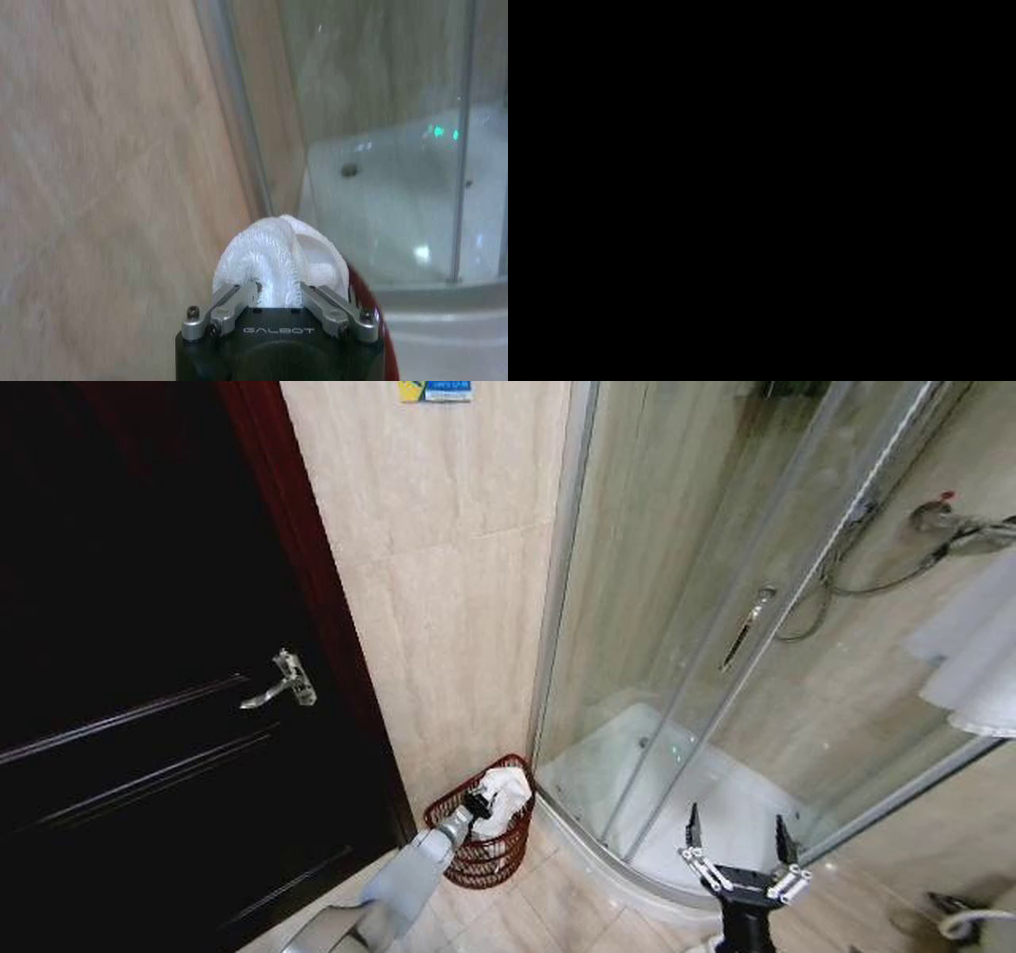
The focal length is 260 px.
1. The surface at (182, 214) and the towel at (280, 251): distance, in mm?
268
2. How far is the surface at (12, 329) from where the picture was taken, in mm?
206
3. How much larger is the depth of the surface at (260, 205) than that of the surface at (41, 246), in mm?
327
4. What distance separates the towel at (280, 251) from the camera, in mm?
163
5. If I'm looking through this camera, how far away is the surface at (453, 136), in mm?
435
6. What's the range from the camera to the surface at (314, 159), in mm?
515
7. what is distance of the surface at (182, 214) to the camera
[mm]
397
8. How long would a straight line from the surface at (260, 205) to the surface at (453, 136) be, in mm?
359
